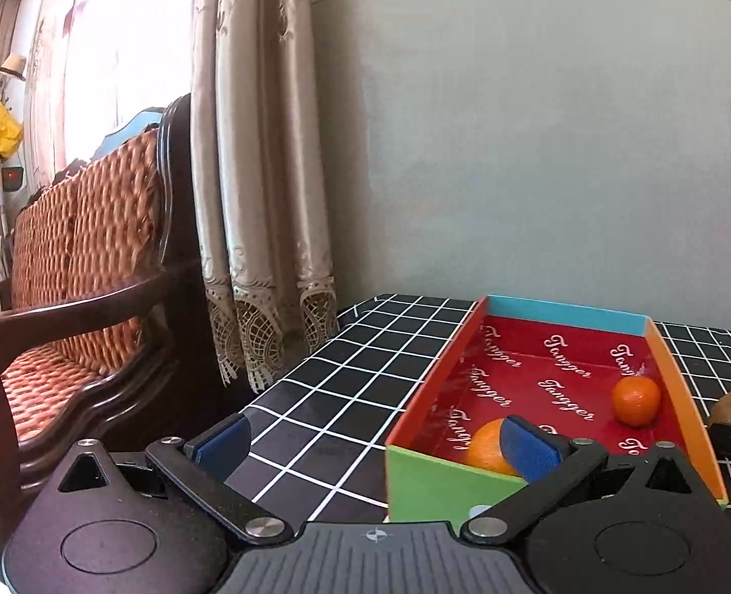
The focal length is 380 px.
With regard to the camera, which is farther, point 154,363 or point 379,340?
point 154,363

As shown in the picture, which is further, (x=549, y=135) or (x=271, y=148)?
(x=271, y=148)

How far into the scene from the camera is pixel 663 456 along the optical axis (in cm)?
6.9

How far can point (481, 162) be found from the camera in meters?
0.511

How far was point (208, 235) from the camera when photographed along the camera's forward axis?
0.537m

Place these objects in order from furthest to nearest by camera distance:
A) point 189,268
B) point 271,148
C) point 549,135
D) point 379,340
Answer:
point 189,268, point 271,148, point 549,135, point 379,340

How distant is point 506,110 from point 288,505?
1.762ft

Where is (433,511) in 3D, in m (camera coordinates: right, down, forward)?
(0.033, 0.103, 0.161)

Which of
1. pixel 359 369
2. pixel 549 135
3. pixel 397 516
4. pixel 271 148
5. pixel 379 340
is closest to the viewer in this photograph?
pixel 397 516

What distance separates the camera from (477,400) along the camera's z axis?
0.290 metres

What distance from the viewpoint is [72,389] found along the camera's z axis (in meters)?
0.631

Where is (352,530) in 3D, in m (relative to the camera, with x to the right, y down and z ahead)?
(-0.003, 0.041, 0.058)

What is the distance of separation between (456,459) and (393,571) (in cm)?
19.9

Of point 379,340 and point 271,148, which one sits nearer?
point 379,340

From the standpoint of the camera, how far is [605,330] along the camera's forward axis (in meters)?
0.312

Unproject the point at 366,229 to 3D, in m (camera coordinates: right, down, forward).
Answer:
(0.001, -0.111, 0.624)

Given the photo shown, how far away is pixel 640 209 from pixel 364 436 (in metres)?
0.473

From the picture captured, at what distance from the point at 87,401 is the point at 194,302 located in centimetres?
26.4

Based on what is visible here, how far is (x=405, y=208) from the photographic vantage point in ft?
1.912

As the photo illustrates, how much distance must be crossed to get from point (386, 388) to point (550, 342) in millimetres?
169

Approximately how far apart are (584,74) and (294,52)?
42.6cm

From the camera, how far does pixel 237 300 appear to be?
0.552 metres

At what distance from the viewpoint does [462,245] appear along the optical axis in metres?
0.558
